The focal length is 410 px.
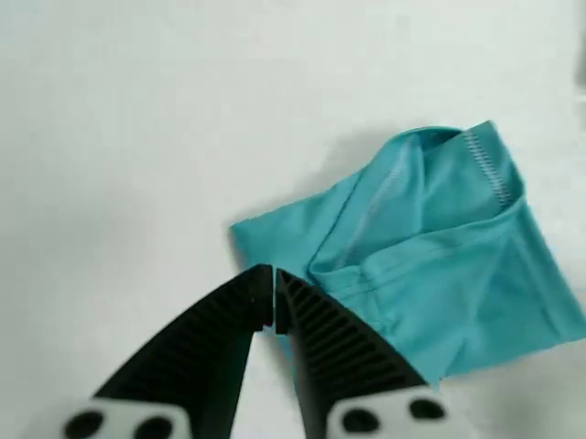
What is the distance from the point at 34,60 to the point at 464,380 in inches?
14.34

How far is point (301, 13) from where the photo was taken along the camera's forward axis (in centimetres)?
28.0

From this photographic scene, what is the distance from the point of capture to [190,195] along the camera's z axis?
281 millimetres

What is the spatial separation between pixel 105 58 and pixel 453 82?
237 mm

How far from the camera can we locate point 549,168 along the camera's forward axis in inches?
10.43

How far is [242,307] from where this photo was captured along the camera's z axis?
10.9 centimetres

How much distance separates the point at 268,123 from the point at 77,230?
151mm

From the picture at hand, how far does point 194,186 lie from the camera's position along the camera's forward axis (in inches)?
11.07

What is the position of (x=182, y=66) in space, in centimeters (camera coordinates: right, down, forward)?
(-7.6, -10.5, 28.5)

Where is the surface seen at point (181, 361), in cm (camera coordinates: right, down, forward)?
(-2.4, 3.1, 9.0)

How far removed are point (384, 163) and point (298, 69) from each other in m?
0.09

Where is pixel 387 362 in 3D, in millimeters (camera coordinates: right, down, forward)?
(20, 31, 89)

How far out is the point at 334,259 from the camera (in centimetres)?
26.3

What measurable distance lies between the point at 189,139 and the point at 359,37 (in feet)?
0.44

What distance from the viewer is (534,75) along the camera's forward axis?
0.27m

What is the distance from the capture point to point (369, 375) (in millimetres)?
86

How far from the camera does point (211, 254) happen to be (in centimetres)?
27.9

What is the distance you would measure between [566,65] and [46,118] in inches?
13.82
